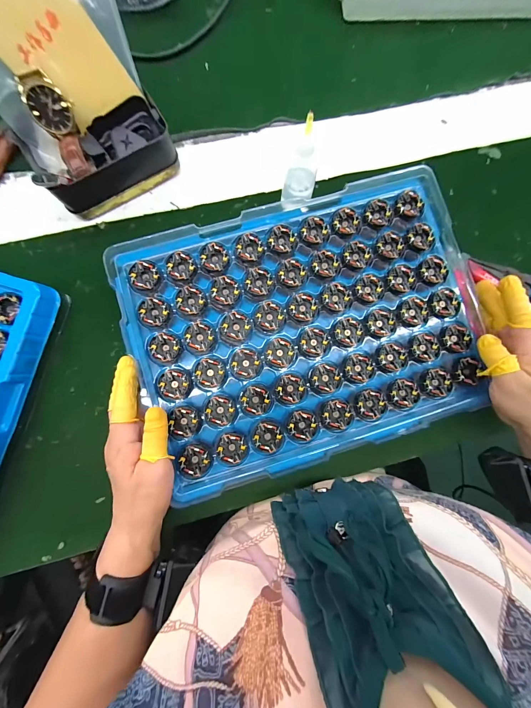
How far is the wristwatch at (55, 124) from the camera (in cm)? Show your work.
Endpoints: (30, 71), (83, 177)
Physical size ≈ 11.7 cm
Size in the image = √((83 - 30)² + (177 - 71)²) = 119 px
Focal length ≈ 270 px
Distance = focal length × physical size / size in the image = 270 × 11.7 / 119 = 26.5 cm
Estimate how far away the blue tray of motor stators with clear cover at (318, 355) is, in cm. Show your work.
Endpoints: (138, 377), (469, 275)
Physical size ≈ 37.2 cm
Size in the image = √((469 - 138)² + (377 - 275)²) = 346 px
Distance = focal length × physical size / size in the image = 270 × 37.2 / 346 = 29.0 cm
